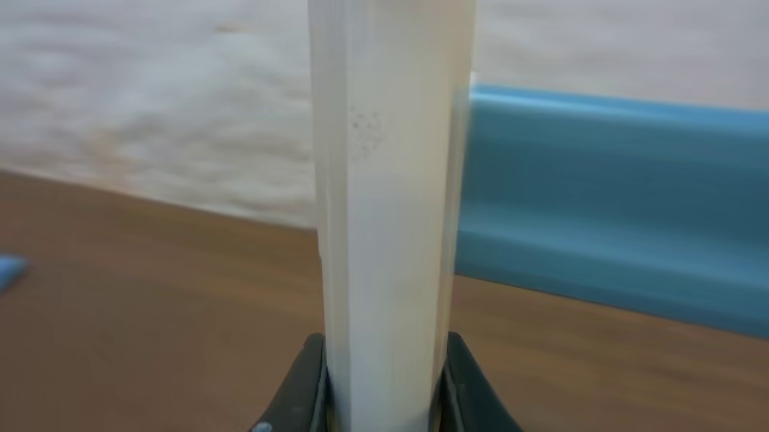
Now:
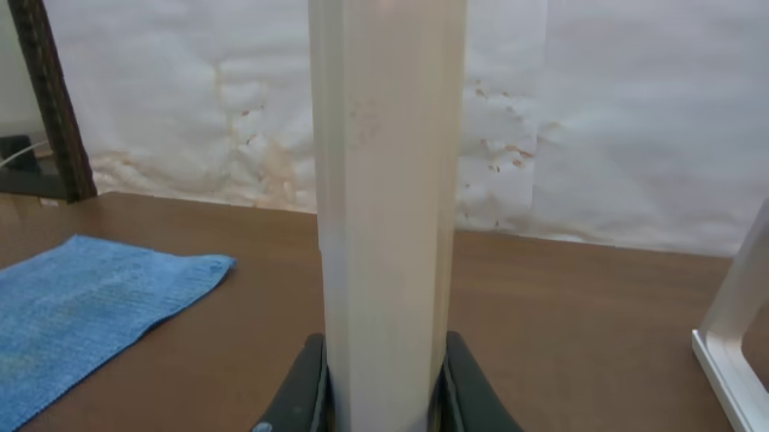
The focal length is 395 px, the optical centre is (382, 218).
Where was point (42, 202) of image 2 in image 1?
out of view
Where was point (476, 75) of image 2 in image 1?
[251, 86]
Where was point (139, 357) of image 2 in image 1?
out of view
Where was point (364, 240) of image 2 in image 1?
moved
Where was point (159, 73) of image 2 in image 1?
out of view
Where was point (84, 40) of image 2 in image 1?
out of view
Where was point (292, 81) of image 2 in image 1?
[72, 70]
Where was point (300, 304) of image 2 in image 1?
[41, 333]
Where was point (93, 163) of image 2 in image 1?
out of view
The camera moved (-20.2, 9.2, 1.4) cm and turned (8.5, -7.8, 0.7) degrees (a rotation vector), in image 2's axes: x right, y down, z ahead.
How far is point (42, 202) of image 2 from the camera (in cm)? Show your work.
Match in image 1: out of view, so can't triangulate
Estimated depth: about 96.3 cm
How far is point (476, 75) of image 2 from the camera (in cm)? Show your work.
Match in image 1: (251, 86)
Lens distortion: small
With the camera's turn undone = (251, 86) rotated by (-8.5, 7.8, -0.7) degrees = (311, 153)
Shift in x = 311 - 476 = -165 px
Pixels from centre = 311 - 382 = -71 px
Depth = (focal length * move right - pixels from centre * move ahead) / shift = (395 * (-20.2) - (-71) * 1.4) / (-165) = (-7979 - (-99.4)) / (-165) = -7879.6 / (-165) = 47.8 cm
